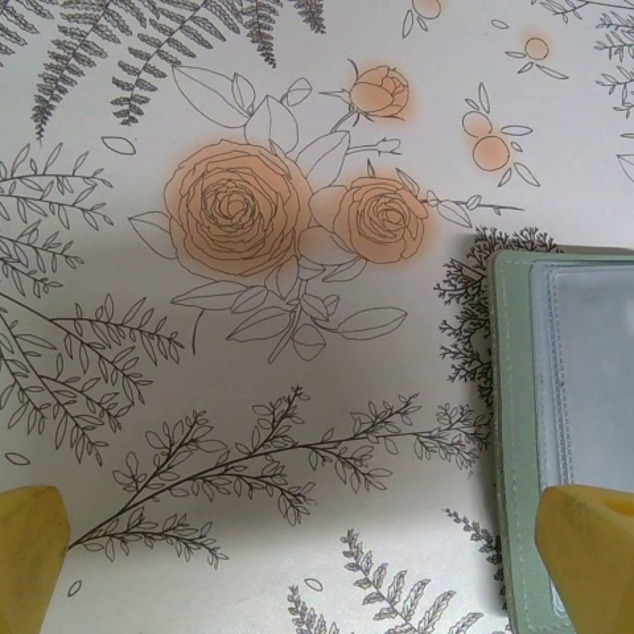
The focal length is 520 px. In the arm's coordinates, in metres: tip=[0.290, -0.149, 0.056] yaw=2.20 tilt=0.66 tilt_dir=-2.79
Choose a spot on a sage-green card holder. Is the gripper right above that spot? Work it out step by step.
Sage-green card holder: pixel (610, 355)
Spot straight below the gripper: (286, 477)
Error right in the image ~ 0.093 m
Error up in the image ~ 0.031 m
Image right, in the arm's axes = (cos(yaw), sin(yaw)) = (cos(2.20), sin(2.20)) = (-0.589, 0.808)
Image up, in the arm's axes = (-sin(yaw), cos(yaw)) = (-0.808, -0.589)
Move = error right * image right + error up * image up = 0.093 * (-0.589, 0.808) + 0.031 * (-0.808, -0.589) = (-0.080, 0.057) m
Goal = tip + move = (0.290, -0.149) + (-0.080, 0.057) = (0.210, -0.092) m
Distance to move = sqrt((-0.080)**2 + 0.057**2) = 0.098 m
Lined up (within 0.02 m)? 0.098 >= 0.02, so no
